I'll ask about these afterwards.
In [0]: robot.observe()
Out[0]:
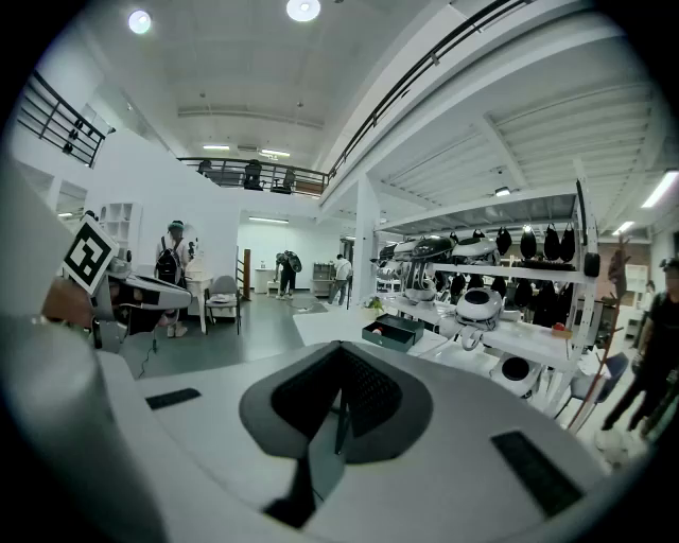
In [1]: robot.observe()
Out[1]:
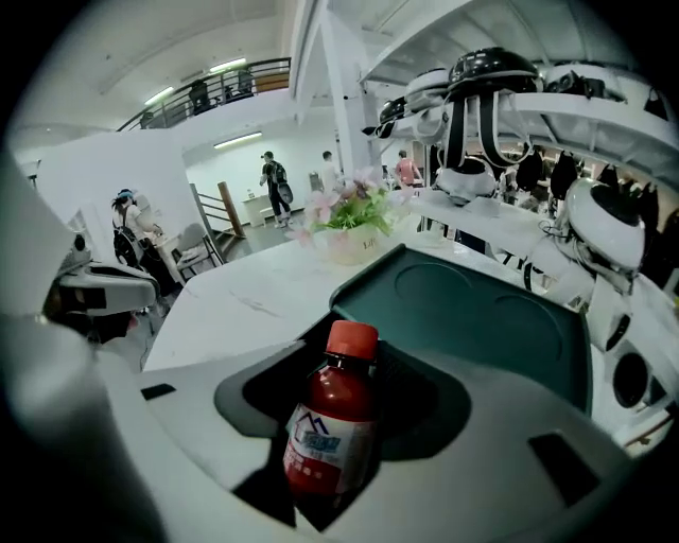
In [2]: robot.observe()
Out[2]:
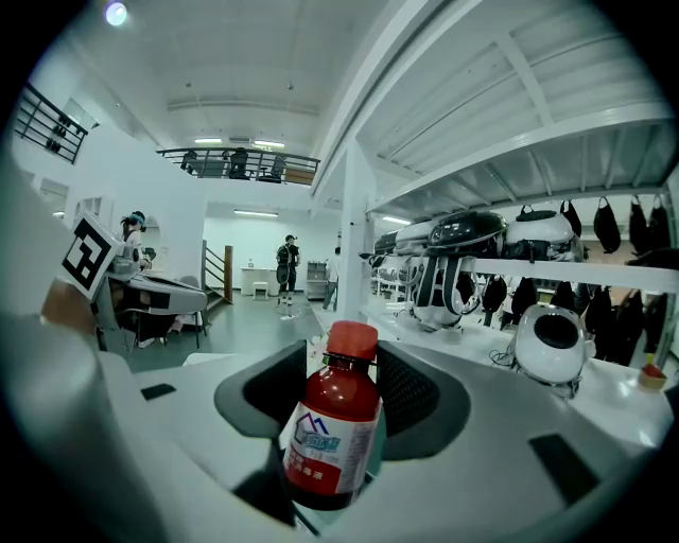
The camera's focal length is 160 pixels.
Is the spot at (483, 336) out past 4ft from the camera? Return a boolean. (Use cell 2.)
False
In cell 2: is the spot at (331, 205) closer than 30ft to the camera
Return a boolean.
True
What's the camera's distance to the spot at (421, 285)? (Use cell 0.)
3.9ft
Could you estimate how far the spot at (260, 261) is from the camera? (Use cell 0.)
15.9ft
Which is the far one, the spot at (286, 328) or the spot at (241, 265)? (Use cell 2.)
The spot at (241, 265)
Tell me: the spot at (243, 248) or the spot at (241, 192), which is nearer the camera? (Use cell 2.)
The spot at (241, 192)
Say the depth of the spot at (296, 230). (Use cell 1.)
1.0ft
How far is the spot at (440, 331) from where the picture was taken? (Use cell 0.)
3.4ft
